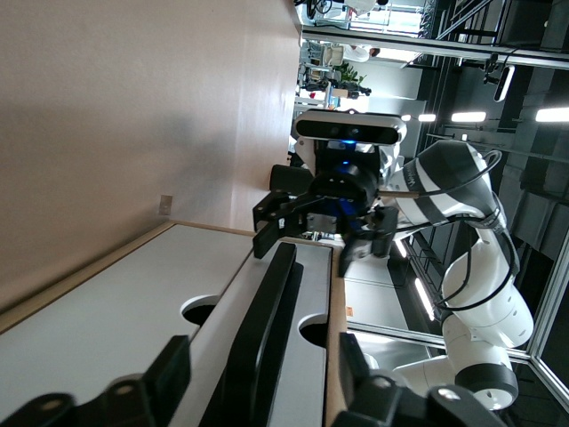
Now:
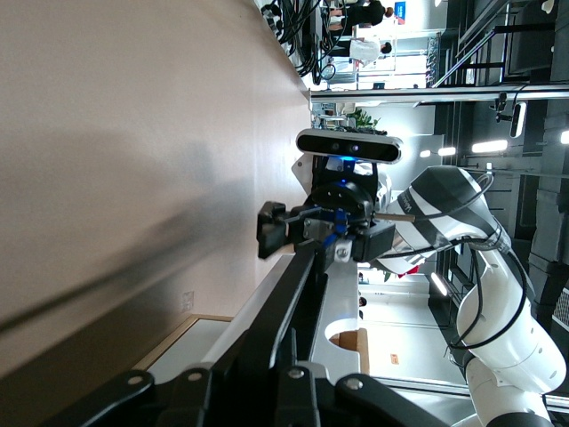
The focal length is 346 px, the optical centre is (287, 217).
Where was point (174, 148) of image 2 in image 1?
[162, 34]
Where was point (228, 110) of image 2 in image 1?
[220, 14]
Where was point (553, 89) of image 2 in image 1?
[542, 56]
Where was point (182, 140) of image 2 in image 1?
[171, 28]
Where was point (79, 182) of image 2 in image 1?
[58, 33]
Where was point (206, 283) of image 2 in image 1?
[184, 193]
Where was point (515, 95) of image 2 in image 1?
[505, 58]
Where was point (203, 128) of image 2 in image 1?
[193, 24]
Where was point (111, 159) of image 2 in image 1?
[95, 20]
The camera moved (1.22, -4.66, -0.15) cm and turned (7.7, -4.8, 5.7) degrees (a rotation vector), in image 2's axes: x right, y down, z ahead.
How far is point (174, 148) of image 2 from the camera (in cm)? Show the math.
Match in image 1: (162, 34)
Lens distortion: small
With the camera's turn undone = (162, 34) rotated by (-7.7, 4.8, -5.7) degrees = (186, 104)
Parallax in y = 104 - 148 = -44 px
Pixels from centre = 104 - 217 = -113 px
Depth = (focal length × move down - pixels from centre × move ahead) / parallax = (346 × (-4.66) - (-113) × (-0.15)) / (-44) = (-1612.36 - 16.95) / (-44) = -1629.31 / (-44) = 37.0 cm
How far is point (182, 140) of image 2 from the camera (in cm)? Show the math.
Match in image 1: (171, 28)
Lens distortion: small
With the camera's turn undone = (171, 28) rotated by (-7.7, 4.8, -5.7) degrees = (194, 98)
Parallax in y = 98 - 140 = -42 px
Pixels from centre = 98 - 217 = -119 px
Depth = (focal length × move down - pixels from centre × move ahead) / parallax = (346 × (-4.66) - (-119) × (-0.15)) / (-42) = (-1612.36 - 17.85) / (-42) = -1630.21 / (-42) = 38.8 cm
